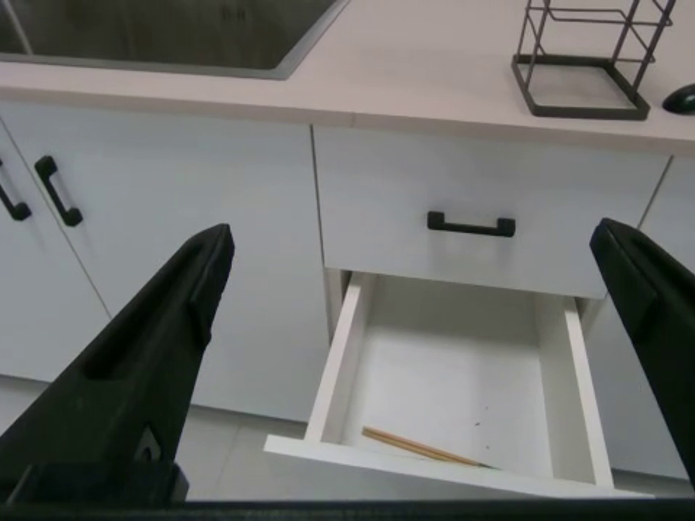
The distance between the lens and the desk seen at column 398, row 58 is 61.7 centimetres.
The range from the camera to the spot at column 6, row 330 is 93.1 centimetres.
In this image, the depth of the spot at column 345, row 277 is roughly 69.6 centimetres.
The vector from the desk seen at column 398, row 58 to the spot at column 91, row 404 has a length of 62.0 centimetres.
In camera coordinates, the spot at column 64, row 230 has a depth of 71.9 centimetres.
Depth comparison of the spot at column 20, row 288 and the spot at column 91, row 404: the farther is the spot at column 20, row 288.
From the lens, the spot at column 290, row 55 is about 61.1 centimetres away.
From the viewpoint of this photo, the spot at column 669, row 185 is 48.2 centimetres away.
